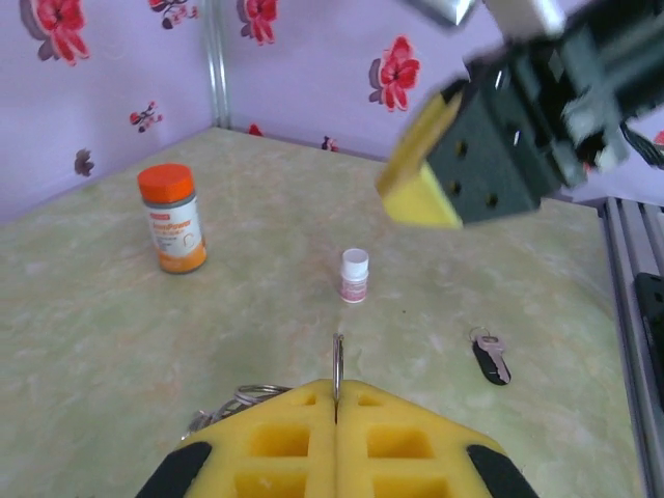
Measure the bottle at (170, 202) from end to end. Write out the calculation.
True span: about 11.6 cm
Endpoints: (161, 164), (188, 271)
Span in the image = sqrt((188 - 161)^2 + (271 - 164)^2) = 110 px
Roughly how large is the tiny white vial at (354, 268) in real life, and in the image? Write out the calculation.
True span: about 5.6 cm
Endpoints: (354, 248), (354, 302)
Span in the image = 302 - 248 = 54 px
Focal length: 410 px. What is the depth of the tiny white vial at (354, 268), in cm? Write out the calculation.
Depth = focal length * true span / span in the image = 410 * 5.6 / 54 = 42.5 cm
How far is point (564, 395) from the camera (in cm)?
33.5
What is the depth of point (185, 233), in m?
0.420
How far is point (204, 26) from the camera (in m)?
0.758
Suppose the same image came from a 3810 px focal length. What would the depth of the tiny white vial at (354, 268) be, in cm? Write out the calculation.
Depth = focal length * true span / span in the image = 3810 * 5.6 / 54 = 395.1 cm
